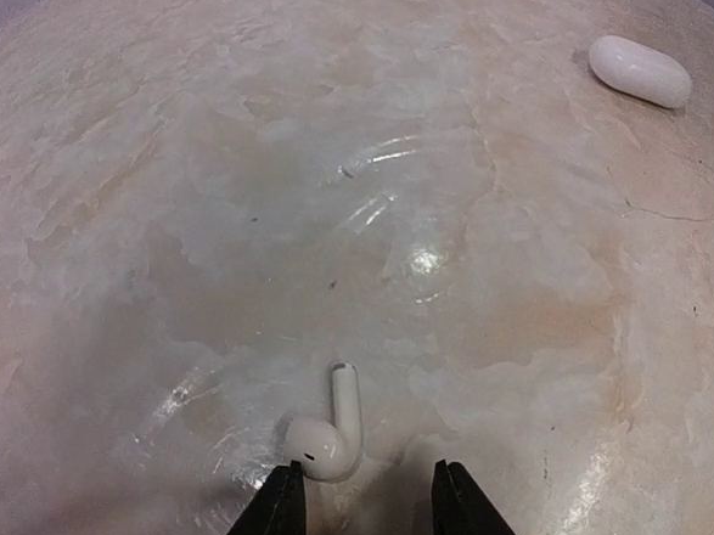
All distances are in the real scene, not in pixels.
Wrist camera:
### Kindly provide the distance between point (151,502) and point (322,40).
That's roughly 216 millimeters.

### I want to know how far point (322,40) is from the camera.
Roughly 205 millimeters from the viewpoint.

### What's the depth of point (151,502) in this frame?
Roughly 94 millimeters.

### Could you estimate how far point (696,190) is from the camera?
The camera is 157 millimeters from point (696,190).

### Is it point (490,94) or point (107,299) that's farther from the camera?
Point (490,94) is farther.

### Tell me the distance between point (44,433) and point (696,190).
The distance is about 277 millimeters.

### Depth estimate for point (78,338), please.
118 millimeters from the camera.

